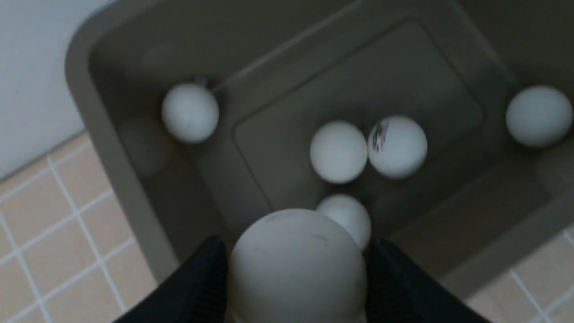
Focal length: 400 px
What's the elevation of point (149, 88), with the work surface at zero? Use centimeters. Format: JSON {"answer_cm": 4.1}
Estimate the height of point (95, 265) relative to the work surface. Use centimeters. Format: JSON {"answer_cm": 0.0}
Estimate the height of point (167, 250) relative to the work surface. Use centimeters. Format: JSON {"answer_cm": 8.9}
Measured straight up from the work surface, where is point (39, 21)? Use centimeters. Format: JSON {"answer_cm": 10.5}
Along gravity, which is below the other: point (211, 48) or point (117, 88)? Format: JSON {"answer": "point (211, 48)"}
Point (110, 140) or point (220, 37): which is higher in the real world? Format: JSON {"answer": "point (110, 140)"}
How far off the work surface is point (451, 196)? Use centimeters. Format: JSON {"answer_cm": 0.0}
